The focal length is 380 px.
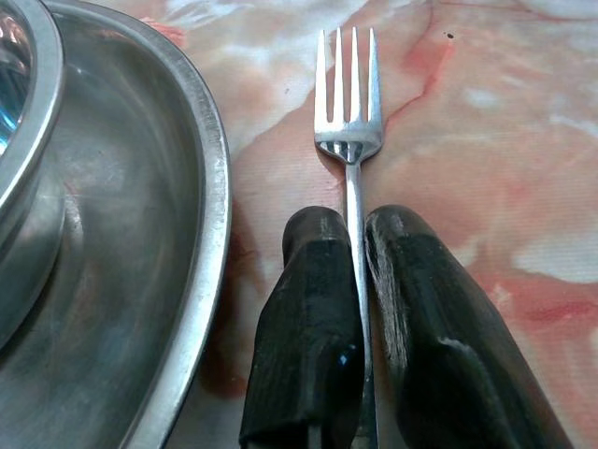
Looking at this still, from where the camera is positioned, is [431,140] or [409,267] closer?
[409,267]

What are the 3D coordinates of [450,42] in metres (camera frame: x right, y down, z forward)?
(0.061, -0.071, 0.148)

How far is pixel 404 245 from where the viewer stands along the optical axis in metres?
0.074

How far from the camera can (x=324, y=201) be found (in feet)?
0.370

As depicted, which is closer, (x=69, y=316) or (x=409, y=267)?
(x=409, y=267)

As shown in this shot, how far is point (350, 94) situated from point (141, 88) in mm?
64

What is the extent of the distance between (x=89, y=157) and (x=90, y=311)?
0.050 m

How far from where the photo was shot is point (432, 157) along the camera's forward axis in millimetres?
124

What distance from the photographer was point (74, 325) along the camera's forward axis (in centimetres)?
9.8

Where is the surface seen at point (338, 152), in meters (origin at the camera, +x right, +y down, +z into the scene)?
(0.012, -0.021, 0.113)

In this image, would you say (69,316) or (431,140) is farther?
(431,140)

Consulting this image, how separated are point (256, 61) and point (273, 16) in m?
0.024

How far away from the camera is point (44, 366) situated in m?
0.091

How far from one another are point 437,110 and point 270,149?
62mm

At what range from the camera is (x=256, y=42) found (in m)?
0.157

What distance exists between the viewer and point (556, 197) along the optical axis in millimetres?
110

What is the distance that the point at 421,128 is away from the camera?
0.131 metres
